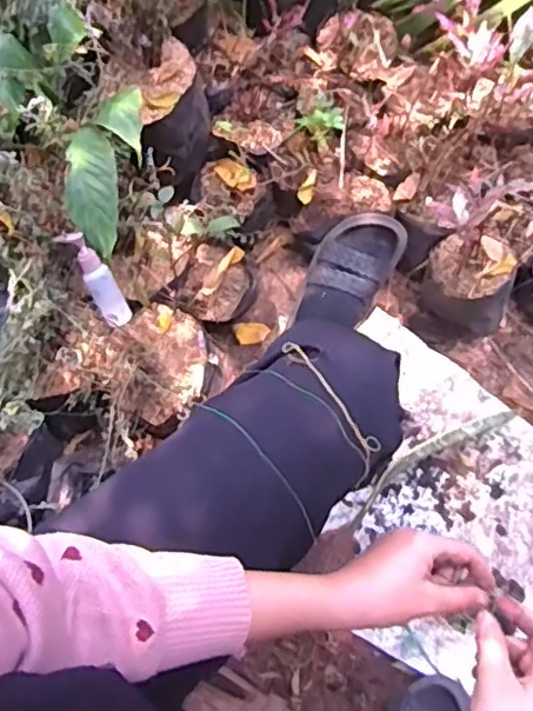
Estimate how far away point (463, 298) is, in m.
0.850
